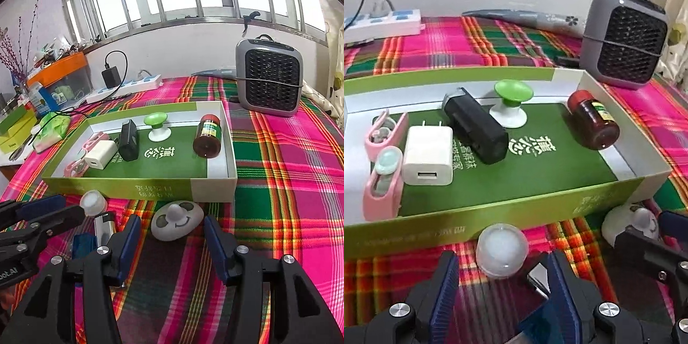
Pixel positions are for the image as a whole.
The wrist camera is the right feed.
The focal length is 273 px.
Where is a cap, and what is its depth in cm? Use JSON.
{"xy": [502, 249], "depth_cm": 13.9}
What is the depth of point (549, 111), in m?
0.255
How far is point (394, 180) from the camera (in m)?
0.151
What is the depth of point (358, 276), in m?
0.131
